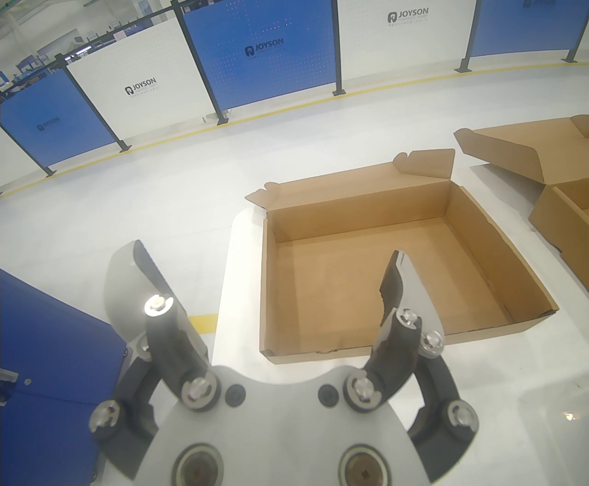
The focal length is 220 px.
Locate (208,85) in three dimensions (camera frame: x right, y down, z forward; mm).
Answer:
(-916, -1888, 2556)

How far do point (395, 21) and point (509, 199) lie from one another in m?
2.926

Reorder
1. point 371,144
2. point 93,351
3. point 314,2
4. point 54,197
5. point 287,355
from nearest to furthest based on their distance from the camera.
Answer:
point 287,355 < point 93,351 < point 371,144 < point 314,2 < point 54,197

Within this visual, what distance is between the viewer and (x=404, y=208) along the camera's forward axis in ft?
1.235

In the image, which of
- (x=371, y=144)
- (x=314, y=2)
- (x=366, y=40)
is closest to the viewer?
(x=371, y=144)

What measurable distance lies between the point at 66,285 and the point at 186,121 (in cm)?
242.4

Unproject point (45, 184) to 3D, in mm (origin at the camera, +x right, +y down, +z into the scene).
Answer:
(-3561, -864, 3002)

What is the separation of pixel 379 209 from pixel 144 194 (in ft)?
7.813

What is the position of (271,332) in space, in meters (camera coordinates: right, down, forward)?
(-0.017, 0.112, 0.273)

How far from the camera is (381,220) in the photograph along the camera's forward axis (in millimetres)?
390

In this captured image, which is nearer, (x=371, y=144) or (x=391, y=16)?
(x=371, y=144)

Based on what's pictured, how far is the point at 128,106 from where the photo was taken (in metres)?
2.645

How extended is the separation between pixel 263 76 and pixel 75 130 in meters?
2.658

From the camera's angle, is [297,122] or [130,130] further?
[130,130]

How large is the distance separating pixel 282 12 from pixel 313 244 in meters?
2.815

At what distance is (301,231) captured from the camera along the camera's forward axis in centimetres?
40.6

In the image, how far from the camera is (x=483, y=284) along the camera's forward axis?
0.292 m

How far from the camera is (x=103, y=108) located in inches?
103.25

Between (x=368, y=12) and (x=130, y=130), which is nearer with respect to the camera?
(x=368, y=12)

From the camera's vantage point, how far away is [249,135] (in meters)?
2.439

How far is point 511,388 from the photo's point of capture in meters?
0.218

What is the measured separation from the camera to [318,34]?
2198 mm

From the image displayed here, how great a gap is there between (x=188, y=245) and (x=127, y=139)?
265.7 centimetres
